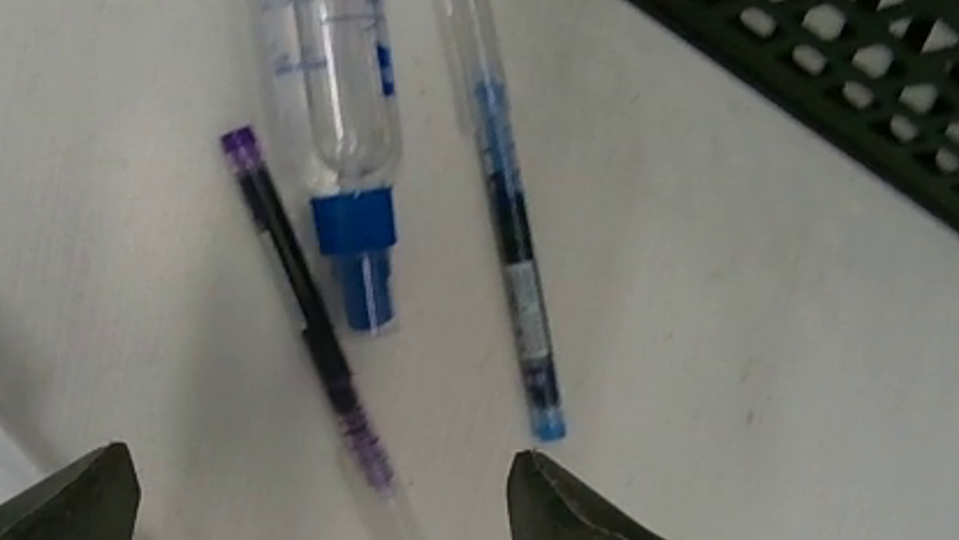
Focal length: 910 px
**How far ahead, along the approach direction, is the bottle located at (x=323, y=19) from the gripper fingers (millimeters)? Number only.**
136

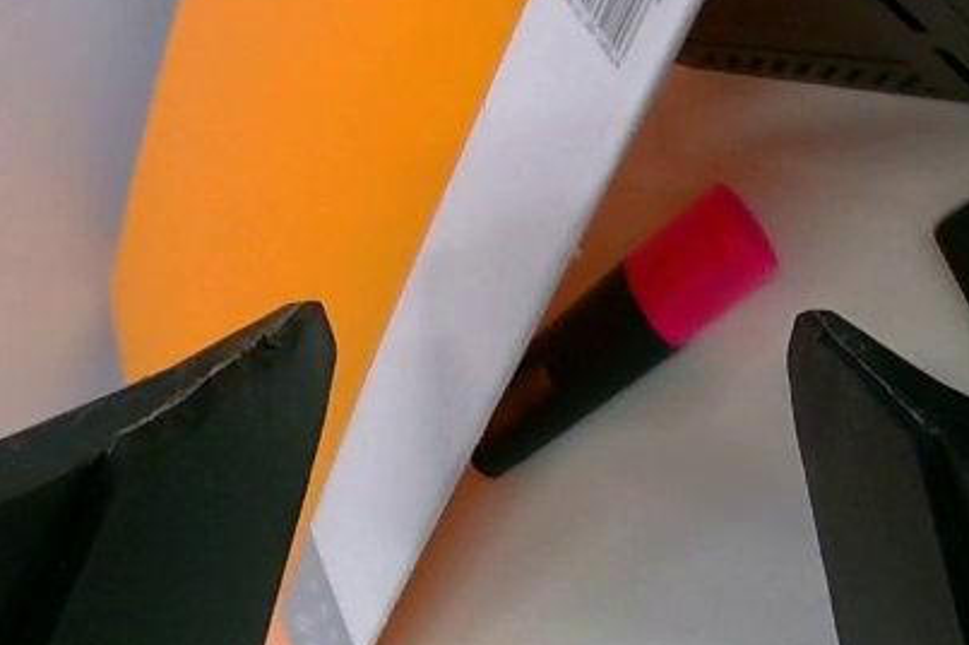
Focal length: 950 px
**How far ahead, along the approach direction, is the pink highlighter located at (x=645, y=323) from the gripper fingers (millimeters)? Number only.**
46

